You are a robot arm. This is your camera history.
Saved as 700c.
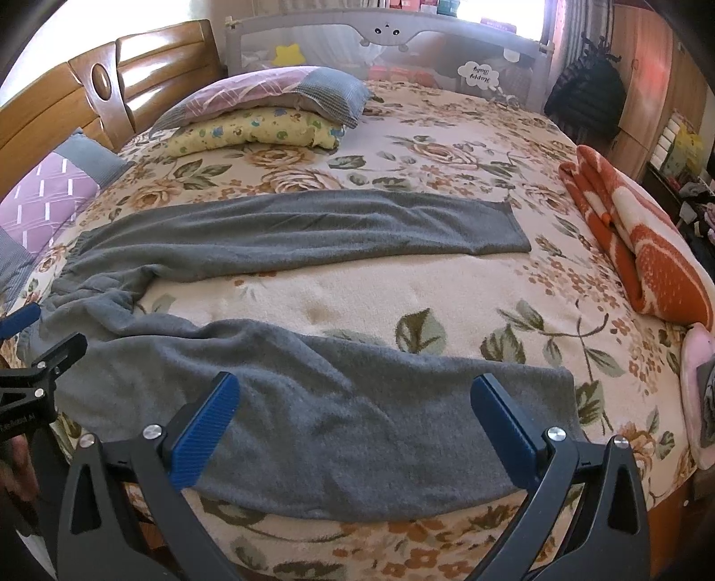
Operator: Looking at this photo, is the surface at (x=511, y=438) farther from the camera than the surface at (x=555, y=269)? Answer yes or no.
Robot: no
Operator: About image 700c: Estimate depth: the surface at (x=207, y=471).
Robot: 17.6 cm
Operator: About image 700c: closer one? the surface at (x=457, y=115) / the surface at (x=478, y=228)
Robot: the surface at (x=478, y=228)
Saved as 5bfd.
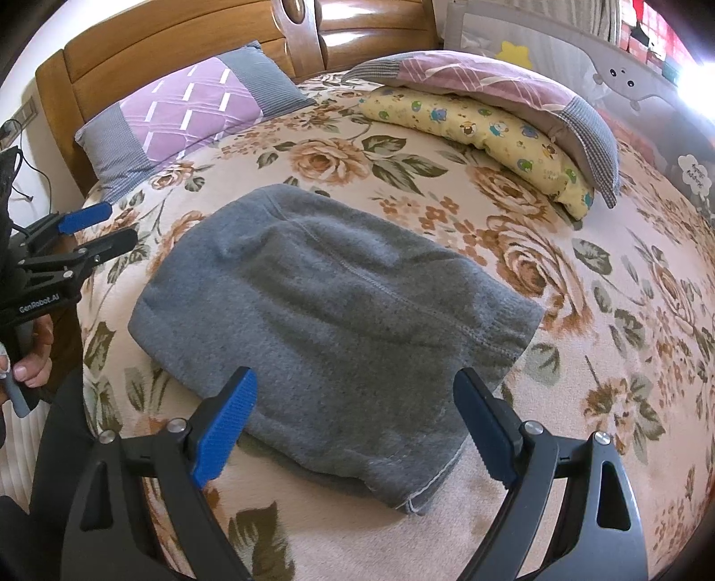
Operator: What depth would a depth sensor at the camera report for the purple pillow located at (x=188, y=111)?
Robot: 46.9 cm
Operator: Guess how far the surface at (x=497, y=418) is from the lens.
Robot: 7.7 cm
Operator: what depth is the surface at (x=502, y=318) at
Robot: 16.0 cm
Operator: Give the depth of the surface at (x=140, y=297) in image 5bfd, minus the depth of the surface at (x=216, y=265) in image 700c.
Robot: -11.2 cm
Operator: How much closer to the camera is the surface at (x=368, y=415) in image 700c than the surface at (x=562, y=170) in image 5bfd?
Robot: 8.3 cm
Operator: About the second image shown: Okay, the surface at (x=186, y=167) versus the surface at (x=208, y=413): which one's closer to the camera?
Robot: the surface at (x=208, y=413)
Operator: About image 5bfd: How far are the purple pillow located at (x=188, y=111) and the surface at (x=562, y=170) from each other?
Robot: 78.7 cm
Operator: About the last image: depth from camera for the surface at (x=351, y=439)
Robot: 15.4 cm
